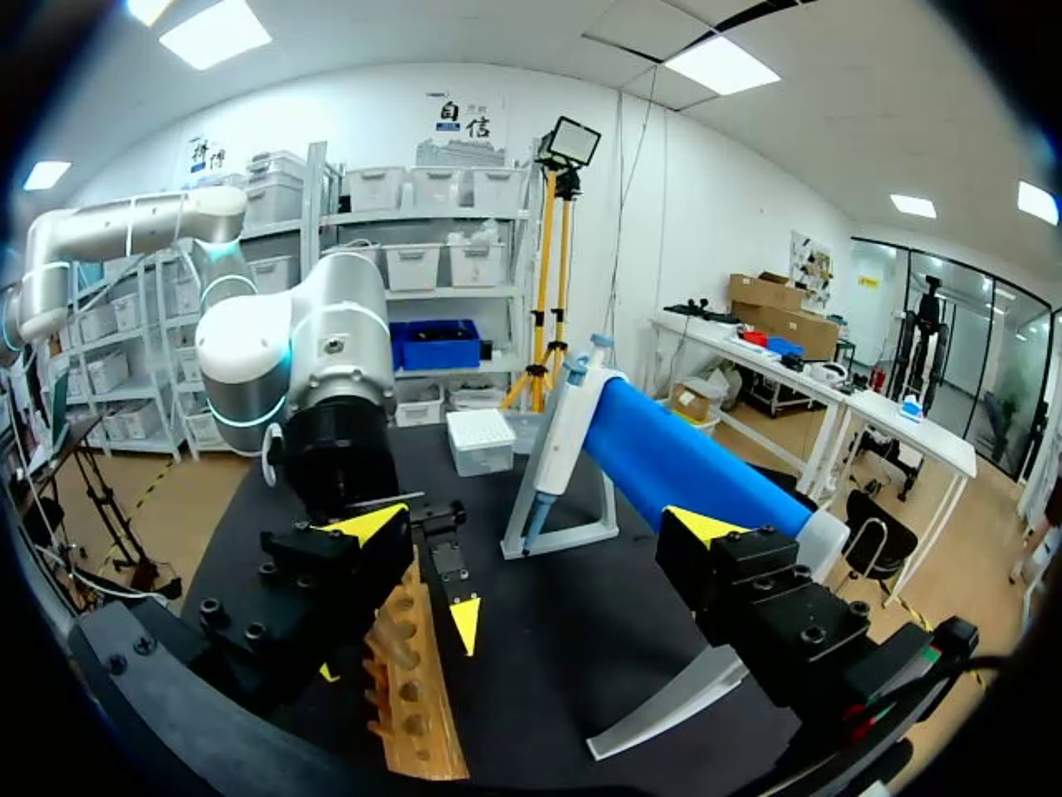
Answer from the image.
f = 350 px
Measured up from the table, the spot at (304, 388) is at 10.8 in.
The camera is 14.3 in above the table.
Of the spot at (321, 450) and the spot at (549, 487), the spot at (321, 450) is higher.
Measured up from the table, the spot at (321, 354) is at 11.6 in.
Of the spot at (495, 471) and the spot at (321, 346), the spot at (495, 471) is lower.
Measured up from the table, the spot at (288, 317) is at 12.5 in.
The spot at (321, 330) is 12.2 in above the table.
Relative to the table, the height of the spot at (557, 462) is 7.7 in.
